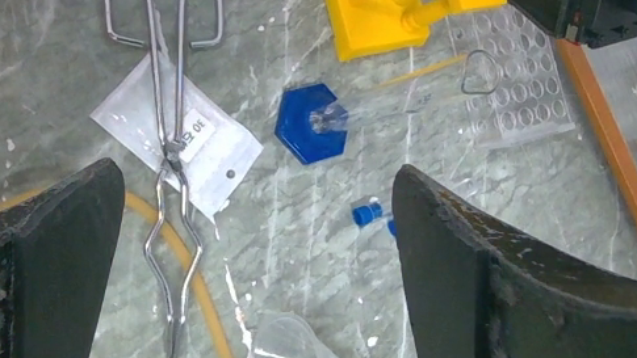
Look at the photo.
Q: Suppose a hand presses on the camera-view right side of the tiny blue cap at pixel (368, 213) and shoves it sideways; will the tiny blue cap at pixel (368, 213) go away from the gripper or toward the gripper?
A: toward the gripper
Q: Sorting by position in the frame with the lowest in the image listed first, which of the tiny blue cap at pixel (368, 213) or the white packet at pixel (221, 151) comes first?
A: the tiny blue cap
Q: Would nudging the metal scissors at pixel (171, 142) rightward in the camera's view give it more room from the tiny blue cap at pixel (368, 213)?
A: no
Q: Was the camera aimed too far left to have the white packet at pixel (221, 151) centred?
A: no
